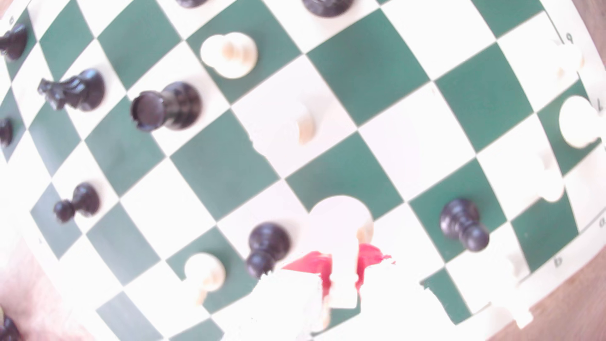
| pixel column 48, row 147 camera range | 164mm |
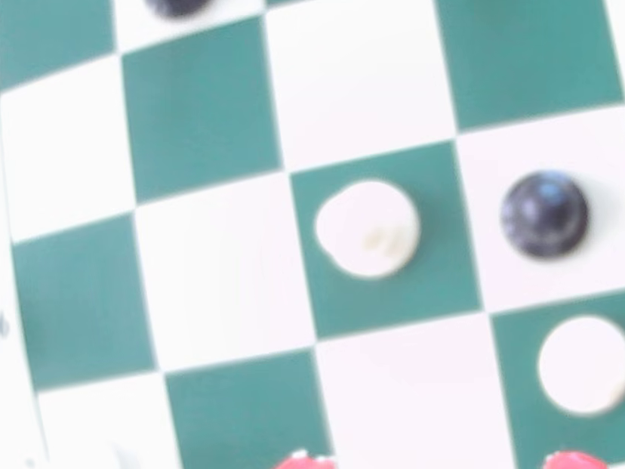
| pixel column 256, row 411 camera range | 202mm |
